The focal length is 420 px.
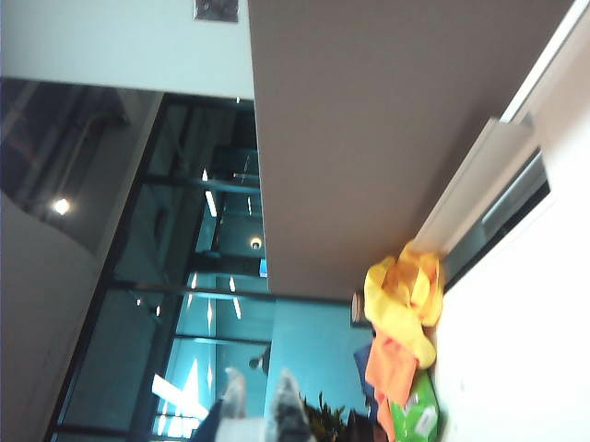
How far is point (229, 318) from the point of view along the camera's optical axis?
15.140 feet

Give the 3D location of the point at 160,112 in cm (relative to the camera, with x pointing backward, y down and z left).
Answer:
(-366.3, -93.2, 121.5)

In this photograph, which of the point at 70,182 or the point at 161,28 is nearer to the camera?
the point at 161,28

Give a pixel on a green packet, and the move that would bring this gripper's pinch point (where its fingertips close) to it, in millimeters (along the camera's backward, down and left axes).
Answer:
(419, 414), offset (-593, 282, -204)

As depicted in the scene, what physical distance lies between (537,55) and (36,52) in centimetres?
224.2

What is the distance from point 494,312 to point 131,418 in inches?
158.13

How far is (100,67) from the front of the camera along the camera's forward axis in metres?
2.029

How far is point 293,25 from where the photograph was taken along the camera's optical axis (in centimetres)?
43.7

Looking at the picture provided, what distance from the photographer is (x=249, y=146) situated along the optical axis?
505.0 centimetres

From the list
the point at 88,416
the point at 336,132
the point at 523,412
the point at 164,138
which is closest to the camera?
the point at 523,412

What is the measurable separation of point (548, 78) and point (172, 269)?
15.628ft

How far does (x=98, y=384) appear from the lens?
3.189 metres

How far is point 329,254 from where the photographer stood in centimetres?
90.3

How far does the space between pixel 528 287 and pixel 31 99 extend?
3152mm

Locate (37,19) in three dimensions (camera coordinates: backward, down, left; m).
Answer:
(-1.914, -0.915, 1.203)

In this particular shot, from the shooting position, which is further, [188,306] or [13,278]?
[188,306]

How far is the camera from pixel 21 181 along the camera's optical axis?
8.858 feet

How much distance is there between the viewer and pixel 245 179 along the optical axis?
5079 mm
